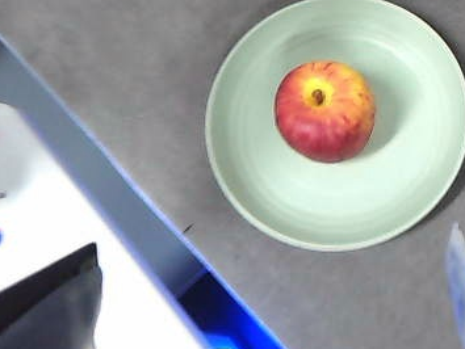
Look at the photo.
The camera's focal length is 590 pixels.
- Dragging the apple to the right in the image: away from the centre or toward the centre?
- away from the centre
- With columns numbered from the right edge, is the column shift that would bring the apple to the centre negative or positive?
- positive
